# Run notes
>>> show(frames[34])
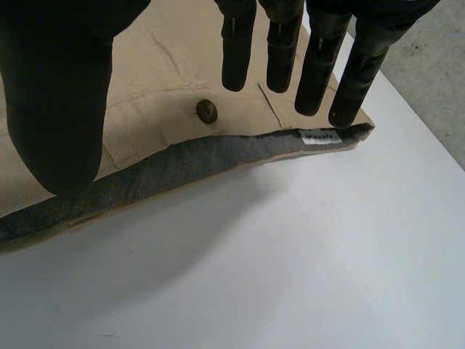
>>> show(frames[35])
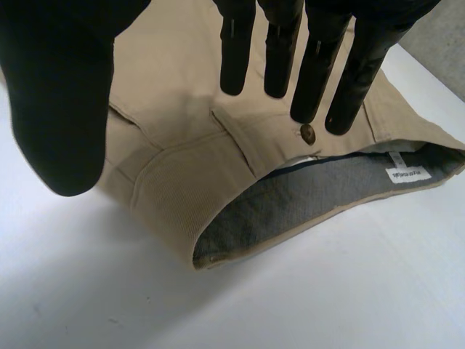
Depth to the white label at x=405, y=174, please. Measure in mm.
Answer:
It's 293 mm away.
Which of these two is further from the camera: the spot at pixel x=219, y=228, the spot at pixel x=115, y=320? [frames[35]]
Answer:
Looks like the spot at pixel x=219, y=228.
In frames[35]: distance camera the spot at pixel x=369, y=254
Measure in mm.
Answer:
209 mm.
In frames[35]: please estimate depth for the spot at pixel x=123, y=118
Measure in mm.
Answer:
Roughly 175 mm from the viewpoint.
